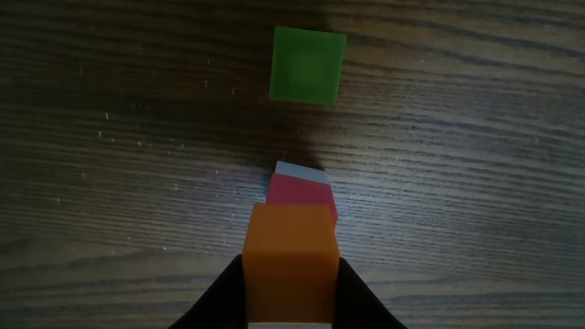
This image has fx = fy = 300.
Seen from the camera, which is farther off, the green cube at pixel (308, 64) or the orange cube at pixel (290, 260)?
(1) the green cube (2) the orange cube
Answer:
(1) the green cube
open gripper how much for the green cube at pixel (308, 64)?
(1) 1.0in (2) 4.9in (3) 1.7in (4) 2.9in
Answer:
(1) 1.0in
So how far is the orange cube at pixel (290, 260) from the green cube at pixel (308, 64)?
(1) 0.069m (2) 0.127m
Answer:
(1) 0.069m
